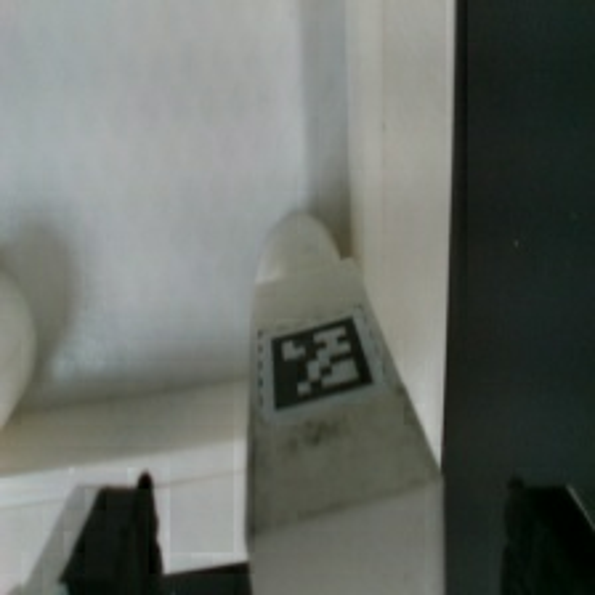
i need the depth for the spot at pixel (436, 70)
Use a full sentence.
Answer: The depth of the spot at pixel (436, 70) is 12.2cm.
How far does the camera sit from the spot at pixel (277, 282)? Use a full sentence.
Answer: The distance from the camera to the spot at pixel (277, 282) is 12.4cm.
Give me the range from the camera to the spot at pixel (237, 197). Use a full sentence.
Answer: The distance between the lens and the spot at pixel (237, 197) is 15.1cm.
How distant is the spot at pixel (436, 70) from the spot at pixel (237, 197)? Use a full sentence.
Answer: The distance of the spot at pixel (237, 197) from the spot at pixel (436, 70) is about 7.1cm.
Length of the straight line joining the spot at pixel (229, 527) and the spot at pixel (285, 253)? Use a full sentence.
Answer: Measured in 3D, the distance from the spot at pixel (229, 527) to the spot at pixel (285, 253) is 6.0cm.
